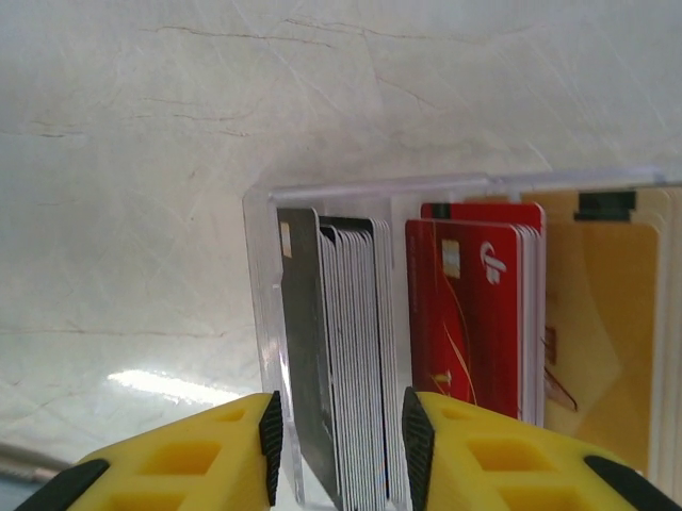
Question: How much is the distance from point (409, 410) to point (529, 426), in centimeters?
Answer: Estimated: 2.3 cm.

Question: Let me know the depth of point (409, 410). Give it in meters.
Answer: Roughly 0.085 m from the viewpoint.

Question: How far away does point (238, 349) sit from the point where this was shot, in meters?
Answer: Around 0.176 m.

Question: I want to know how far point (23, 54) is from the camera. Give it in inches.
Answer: 6.3 in, roughly.

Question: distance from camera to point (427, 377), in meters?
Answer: 0.146 m from the camera.

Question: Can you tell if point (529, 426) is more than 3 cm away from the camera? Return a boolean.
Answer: True

